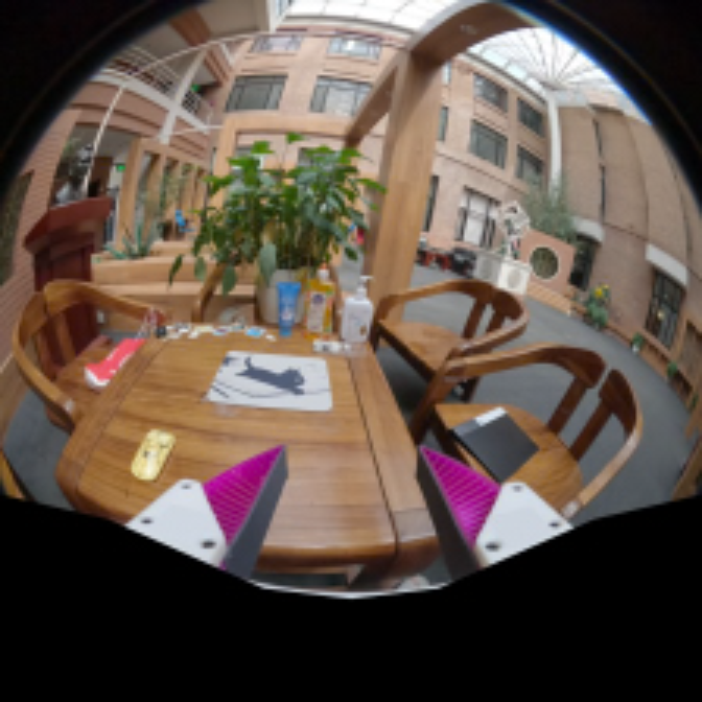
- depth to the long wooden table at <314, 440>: 457 mm
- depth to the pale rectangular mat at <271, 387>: 567 mm
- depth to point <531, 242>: 6387 mm
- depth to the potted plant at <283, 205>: 1107 mm
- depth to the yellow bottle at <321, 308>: 761 mm
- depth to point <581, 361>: 763 mm
